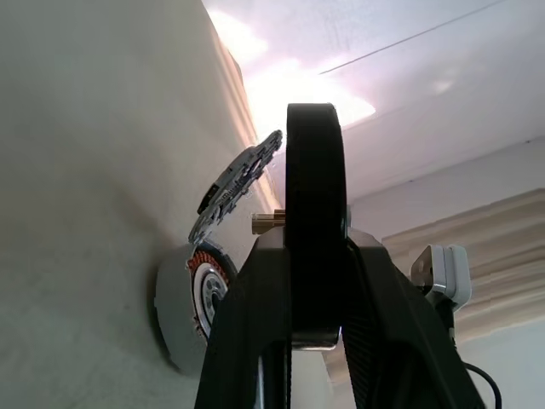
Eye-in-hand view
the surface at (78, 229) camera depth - 6.8in
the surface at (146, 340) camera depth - 7.5in
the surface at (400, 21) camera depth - 33.0in
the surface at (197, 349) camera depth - 8.1in
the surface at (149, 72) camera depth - 12.4in
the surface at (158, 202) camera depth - 10.3in
